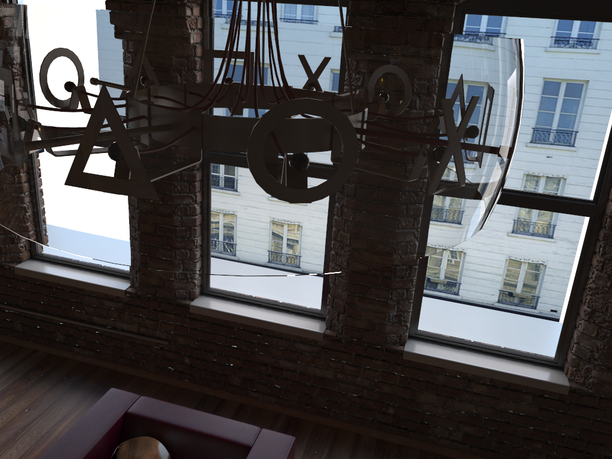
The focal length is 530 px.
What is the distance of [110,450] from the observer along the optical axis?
2.67 metres

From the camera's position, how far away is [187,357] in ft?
12.4

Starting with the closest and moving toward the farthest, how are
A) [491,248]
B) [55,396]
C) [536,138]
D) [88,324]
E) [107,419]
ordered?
1. [107,419]
2. [536,138]
3. [491,248]
4. [55,396]
5. [88,324]

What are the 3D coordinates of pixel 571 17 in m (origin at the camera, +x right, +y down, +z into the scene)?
(1.34, -0.95, 2.67)

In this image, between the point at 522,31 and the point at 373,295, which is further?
the point at 373,295

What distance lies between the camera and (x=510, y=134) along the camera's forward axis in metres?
0.63

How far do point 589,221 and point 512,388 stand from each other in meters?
1.08

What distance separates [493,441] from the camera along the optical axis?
10.8 feet

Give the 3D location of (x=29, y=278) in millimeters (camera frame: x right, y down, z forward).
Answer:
(-2087, 557, 3997)

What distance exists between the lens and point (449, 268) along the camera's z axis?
323 cm

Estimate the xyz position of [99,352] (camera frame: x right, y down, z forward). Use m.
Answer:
(-1.57, 1.12, 4.02)

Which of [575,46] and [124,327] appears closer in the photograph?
[575,46]

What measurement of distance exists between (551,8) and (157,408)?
9.47ft

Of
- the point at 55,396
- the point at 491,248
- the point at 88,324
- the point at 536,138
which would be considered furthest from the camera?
the point at 88,324

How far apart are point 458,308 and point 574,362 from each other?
0.70m

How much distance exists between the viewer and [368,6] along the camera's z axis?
2714 mm

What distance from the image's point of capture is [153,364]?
3912 millimetres

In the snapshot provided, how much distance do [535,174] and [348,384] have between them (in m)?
1.76

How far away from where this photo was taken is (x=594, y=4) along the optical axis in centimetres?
261

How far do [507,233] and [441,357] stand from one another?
0.86 m

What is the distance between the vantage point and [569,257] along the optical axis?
3.01 meters

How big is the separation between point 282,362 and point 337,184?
3266 mm

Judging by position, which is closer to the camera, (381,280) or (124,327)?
(381,280)
